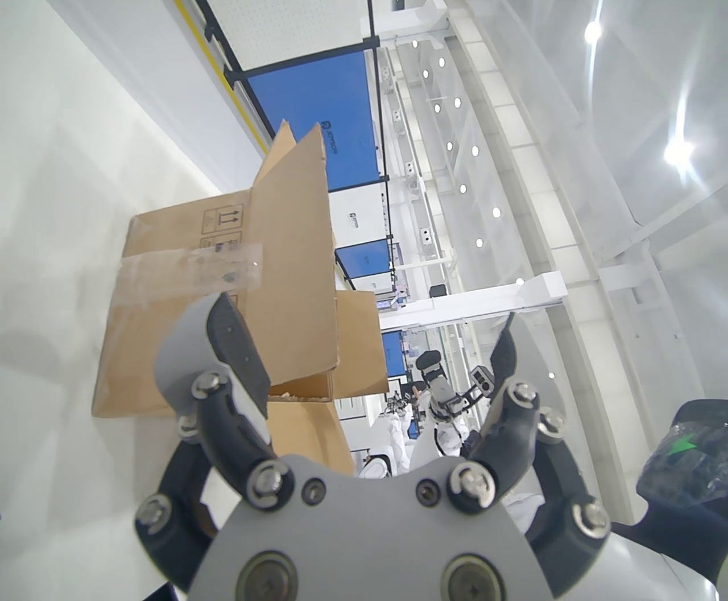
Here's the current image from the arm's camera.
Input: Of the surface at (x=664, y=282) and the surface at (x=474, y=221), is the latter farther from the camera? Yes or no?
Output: Yes.
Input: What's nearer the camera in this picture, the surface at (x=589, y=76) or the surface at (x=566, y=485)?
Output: Pretty sure it's the surface at (x=566, y=485).
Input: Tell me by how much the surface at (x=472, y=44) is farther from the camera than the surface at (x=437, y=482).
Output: That's about 537 centimeters.
